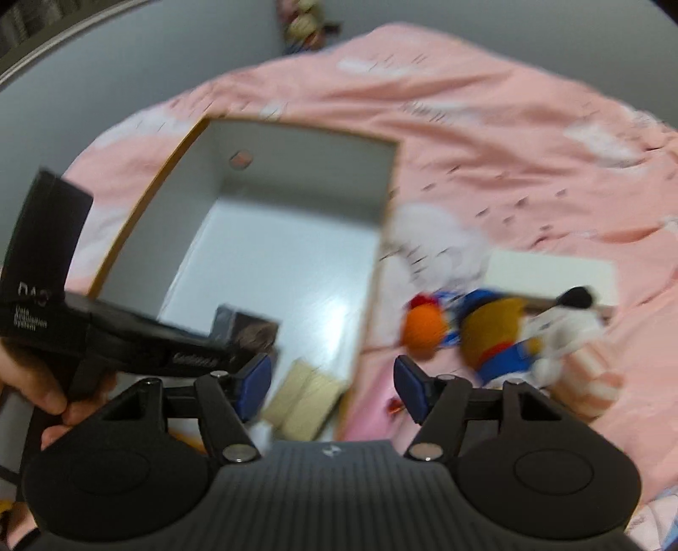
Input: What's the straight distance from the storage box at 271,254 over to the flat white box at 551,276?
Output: 30.4 centimeters.
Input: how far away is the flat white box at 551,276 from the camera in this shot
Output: 27.0 centimeters.
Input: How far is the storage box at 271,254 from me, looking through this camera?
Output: 35.1 centimeters.
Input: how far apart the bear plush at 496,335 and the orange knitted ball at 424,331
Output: 6.6 centimeters.
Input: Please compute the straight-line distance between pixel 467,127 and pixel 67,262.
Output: 52.0 centimeters.
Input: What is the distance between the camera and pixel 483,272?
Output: 32.1 centimeters.
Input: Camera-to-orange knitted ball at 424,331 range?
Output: 27.5 centimeters.
